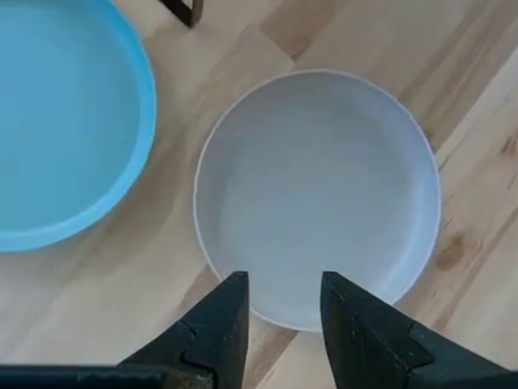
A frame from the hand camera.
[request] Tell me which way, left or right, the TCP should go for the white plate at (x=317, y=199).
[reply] Right
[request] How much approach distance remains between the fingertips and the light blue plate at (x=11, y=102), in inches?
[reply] 6.7 in
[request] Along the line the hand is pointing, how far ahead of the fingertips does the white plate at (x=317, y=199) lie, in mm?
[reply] 192 mm
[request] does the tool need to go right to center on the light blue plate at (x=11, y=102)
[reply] No
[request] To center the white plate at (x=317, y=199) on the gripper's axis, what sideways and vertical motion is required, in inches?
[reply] 1.5 in to the right; 1.2 in down
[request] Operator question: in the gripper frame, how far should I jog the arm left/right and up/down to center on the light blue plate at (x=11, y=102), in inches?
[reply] 6.7 in to the left; 1.6 in up
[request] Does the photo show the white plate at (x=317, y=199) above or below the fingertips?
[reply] Above
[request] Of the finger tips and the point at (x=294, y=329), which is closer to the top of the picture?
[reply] The finger tips
